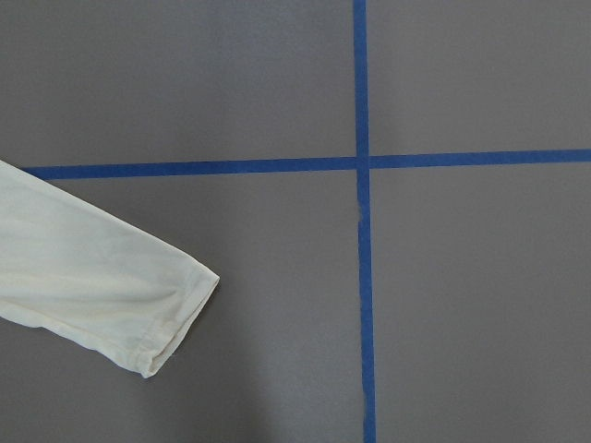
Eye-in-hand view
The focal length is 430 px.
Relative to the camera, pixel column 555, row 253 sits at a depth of 34 cm.
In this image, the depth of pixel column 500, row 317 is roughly 34 cm.
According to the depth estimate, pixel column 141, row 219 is 33 cm from the camera.
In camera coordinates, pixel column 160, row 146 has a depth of 33 cm.
